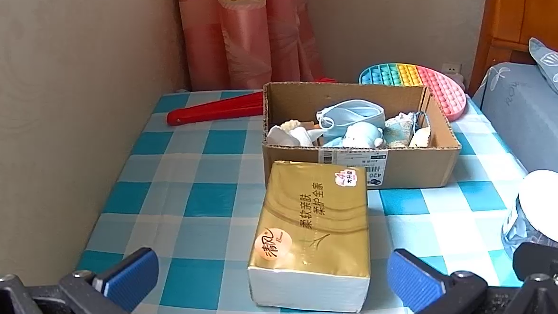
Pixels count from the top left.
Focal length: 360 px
Question: To put the white lid dead centre, is aiming the camera a bit more to the right the correct fix?
Answer: yes

Question: If a robot misplaced the white lid onto the gold tissue pack's location, which direction in the image fixes it, left or right?
Answer: right

